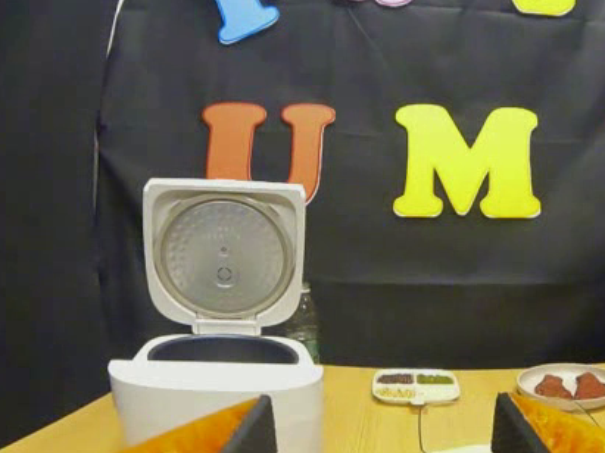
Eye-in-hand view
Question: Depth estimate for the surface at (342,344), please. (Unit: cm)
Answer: Roughly 100.8cm.

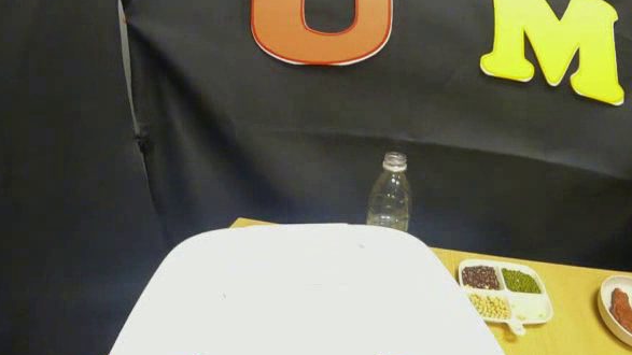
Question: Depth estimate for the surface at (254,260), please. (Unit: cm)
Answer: Roughly 29.4cm.

